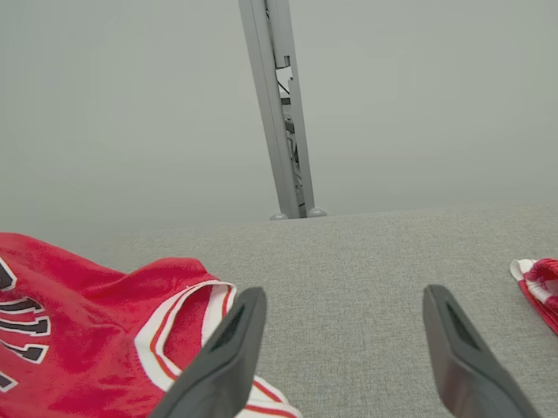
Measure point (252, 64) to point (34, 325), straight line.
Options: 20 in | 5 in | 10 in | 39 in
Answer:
20 in
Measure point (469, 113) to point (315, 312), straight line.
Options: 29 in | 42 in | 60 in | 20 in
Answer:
20 in
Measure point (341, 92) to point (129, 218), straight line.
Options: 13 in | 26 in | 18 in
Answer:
18 in
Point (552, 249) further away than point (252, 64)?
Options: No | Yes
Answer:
No
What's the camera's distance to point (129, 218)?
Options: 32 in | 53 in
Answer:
32 in
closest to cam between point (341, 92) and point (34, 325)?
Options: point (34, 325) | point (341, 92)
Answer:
point (34, 325)
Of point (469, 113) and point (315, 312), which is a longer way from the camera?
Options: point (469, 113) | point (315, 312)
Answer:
point (469, 113)
